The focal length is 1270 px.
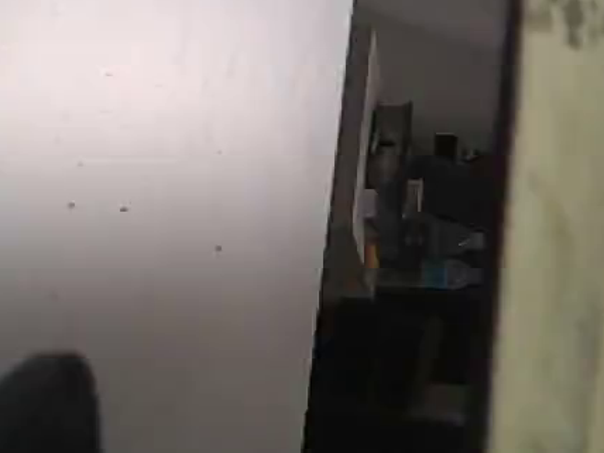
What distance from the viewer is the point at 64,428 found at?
109 millimetres

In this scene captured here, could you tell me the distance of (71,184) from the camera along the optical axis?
27.9 cm

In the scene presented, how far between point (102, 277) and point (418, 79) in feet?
8.417

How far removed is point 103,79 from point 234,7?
137 mm

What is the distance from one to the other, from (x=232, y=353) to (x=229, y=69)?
105 mm

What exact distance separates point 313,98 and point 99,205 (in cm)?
31.0

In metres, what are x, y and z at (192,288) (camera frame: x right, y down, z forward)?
(-0.033, 0.019, 0.394)

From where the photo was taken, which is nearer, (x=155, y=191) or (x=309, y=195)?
(x=155, y=191)

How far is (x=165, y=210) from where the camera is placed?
354mm

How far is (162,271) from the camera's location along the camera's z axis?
1.178 feet

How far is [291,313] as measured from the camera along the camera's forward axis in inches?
22.95

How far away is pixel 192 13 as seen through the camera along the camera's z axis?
369 mm

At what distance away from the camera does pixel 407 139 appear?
3027 millimetres

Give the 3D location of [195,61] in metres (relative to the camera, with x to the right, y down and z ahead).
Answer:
(-0.032, -0.049, 0.377)

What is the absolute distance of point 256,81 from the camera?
46.3cm

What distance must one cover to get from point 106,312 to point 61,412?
0.668 ft

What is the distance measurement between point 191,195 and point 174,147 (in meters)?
0.026

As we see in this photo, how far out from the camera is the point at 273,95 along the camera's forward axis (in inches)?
19.51

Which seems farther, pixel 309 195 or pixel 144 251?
pixel 309 195

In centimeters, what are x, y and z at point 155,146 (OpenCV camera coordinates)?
(-3.9, -2.1, 34.0)
